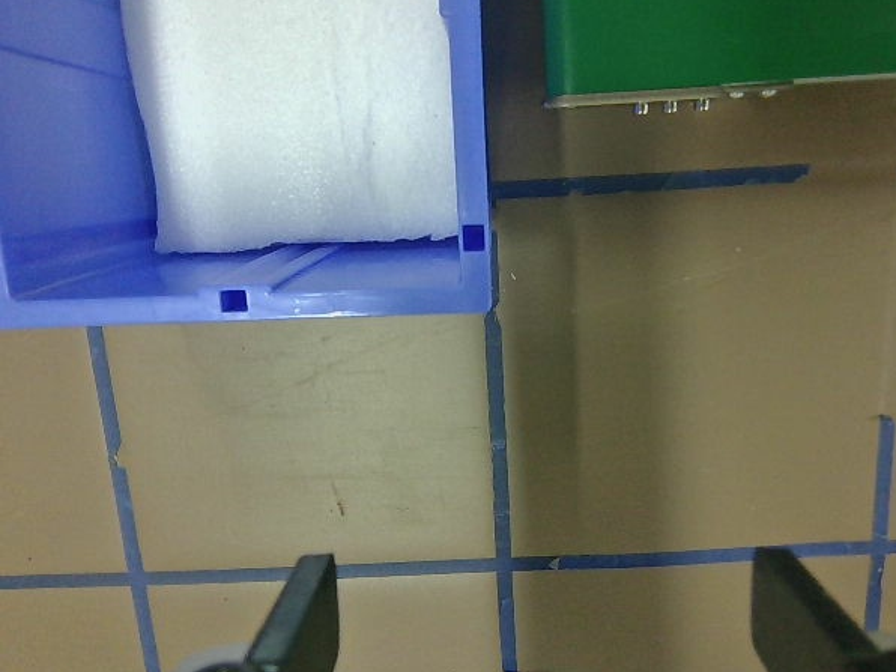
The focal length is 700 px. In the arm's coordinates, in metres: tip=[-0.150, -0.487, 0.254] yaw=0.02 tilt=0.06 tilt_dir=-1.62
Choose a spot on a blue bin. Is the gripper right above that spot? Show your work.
Blue bin: at (81, 263)
Spot straight below the gripper: (510, 340)
Offset right in the image ≈ -0.199 m
Offset up in the image ≈ 0.060 m
Image right, in the arm's axes = (cos(yaw), sin(yaw)) = (cos(0.02), sin(0.02)) = (1.000, 0.020)
Image up, in the arm's axes = (-sin(yaw), cos(yaw)) = (-0.020, 1.000)
Move = offset right * image right + offset up * image up = -0.199 * (1.000, 0.020) + 0.060 * (-0.020, 1.000) = (-0.200, 0.056) m
New position = tip + move = (-0.150, -0.487) + (-0.200, 0.056) = (-0.350, -0.431) m
Distance to move = sqrt((-0.200)^2 + 0.056^2) = 0.208 m
Lined up (within 0.02 m)? 0.208 >= 0.02, so no
